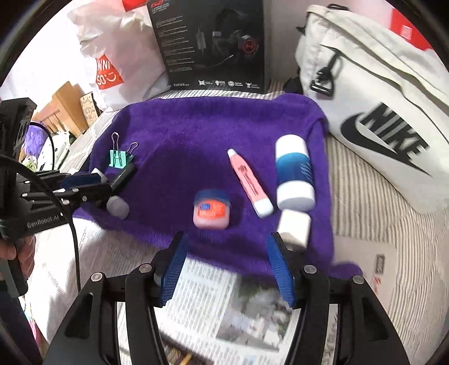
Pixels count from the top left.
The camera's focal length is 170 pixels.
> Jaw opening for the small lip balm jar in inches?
The small lip balm jar: about 1.3 inches.
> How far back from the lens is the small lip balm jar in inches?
The camera is 6.1 inches from the small lip balm jar.
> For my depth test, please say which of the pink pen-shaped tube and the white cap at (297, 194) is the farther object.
The pink pen-shaped tube.
